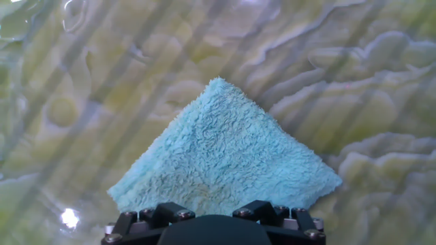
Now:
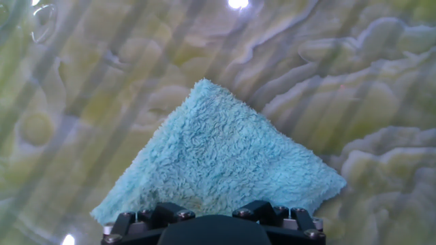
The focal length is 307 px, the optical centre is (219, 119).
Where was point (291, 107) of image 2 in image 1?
[297, 108]
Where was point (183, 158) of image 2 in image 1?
[194, 148]
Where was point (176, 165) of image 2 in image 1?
[187, 154]
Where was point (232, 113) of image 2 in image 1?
[242, 111]
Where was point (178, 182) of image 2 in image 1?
[188, 170]
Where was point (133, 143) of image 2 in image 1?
[150, 131]
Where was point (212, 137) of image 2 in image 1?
[222, 132]
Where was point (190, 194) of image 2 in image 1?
[198, 182]
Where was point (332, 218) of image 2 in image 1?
[327, 212]
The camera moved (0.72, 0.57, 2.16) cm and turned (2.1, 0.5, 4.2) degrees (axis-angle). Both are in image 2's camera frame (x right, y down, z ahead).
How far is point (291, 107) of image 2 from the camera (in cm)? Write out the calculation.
In image 1: (297, 108)
Lens distortion: small
Corrected for the turn = (297, 108) rotated by (-2.1, -0.5, -4.2) degrees = (293, 114)
Shift in y = 114 − 107 = 7 px, too small to triangulate
Depth ≈ 26.2 cm
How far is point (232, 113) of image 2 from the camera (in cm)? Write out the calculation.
In image 1: (242, 111)
Lens distortion: small
Corrected for the turn = (242, 111) rotated by (-2.1, -0.5, -4.2) degrees = (239, 121)
Shift in y = 121 − 113 = 8 px, too small to triangulate
Depth ≈ 24.1 cm
